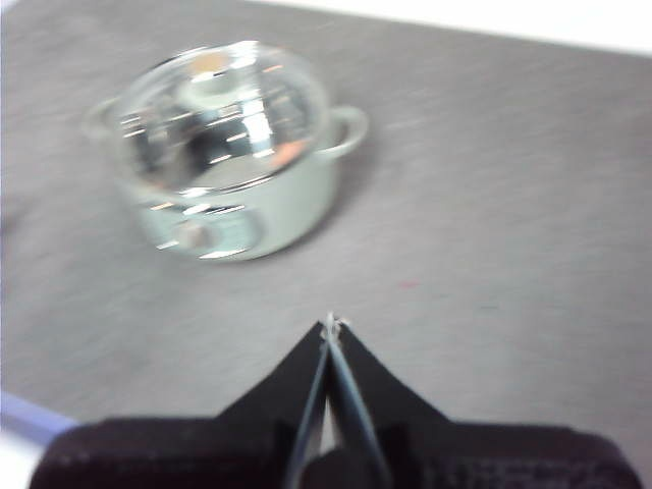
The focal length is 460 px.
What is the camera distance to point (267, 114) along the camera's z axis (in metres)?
0.585

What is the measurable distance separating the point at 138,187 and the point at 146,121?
4.10 inches

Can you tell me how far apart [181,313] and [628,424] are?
46.1 cm

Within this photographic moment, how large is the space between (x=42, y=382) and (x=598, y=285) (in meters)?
0.600

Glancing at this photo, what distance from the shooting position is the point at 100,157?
0.655 metres

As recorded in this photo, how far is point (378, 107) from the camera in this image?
697mm

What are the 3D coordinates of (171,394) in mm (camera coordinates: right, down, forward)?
(-163, 152, 461)

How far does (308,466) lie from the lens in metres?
0.092

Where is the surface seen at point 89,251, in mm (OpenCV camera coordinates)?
(-299, 10, 564)

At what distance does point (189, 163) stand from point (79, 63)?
0.369 metres

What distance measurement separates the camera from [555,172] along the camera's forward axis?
606mm

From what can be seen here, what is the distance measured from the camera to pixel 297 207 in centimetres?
49.7

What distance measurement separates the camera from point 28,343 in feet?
1.628

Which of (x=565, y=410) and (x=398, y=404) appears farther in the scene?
(x=565, y=410)

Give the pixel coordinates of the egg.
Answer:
(289,151)

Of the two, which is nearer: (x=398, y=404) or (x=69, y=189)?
(x=398, y=404)

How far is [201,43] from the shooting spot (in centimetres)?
80.8

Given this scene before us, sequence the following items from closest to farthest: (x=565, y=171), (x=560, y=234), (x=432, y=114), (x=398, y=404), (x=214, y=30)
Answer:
1. (x=398, y=404)
2. (x=560, y=234)
3. (x=565, y=171)
4. (x=432, y=114)
5. (x=214, y=30)
